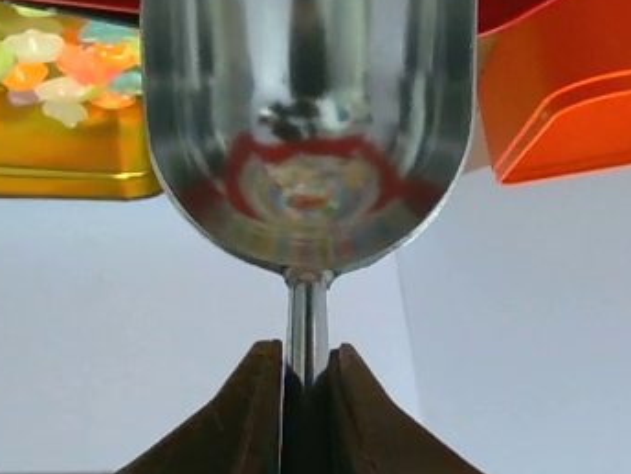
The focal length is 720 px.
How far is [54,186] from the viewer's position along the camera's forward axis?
12.45 inches

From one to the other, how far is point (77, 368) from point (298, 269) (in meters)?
0.515

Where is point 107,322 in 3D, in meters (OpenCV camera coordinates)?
(-0.176, 0.072, 0.606)

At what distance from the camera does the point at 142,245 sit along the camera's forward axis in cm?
63.7

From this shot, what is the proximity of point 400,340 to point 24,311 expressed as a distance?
1.305 feet

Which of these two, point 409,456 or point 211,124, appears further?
point 211,124

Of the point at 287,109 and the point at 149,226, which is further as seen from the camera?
the point at 149,226

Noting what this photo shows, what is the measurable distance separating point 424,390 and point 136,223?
1.169 ft

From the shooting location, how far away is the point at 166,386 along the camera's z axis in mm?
625

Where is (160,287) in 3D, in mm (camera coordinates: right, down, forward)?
(-138, 45, 640)

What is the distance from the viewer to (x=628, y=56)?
0.901 feet

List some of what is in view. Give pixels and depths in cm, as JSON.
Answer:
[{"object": "scoop", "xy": [305, 19], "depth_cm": 11.7}]

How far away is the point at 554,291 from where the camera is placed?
64.4cm

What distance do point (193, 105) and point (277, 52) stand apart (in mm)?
16

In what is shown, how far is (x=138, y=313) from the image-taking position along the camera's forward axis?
0.624 metres

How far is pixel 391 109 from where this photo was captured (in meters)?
0.121

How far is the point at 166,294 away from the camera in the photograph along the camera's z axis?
25.25 inches

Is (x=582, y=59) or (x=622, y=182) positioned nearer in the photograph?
(x=582, y=59)
